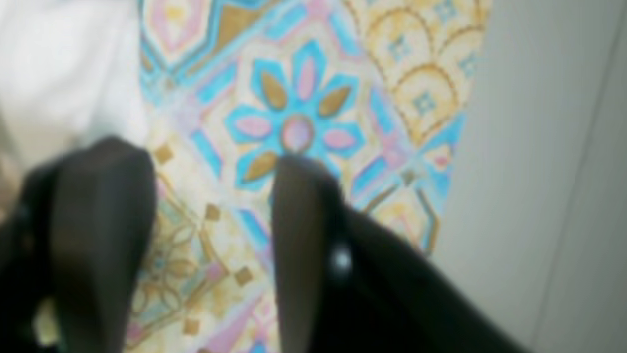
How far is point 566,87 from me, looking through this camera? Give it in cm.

About 31.9 centimetres

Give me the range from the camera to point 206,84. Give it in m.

About 0.228 metres

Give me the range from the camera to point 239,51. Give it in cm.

About 23.3 centimetres

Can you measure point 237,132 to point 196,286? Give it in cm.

About 7.0 centimetres

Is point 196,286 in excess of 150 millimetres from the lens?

Yes

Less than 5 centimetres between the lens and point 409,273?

No

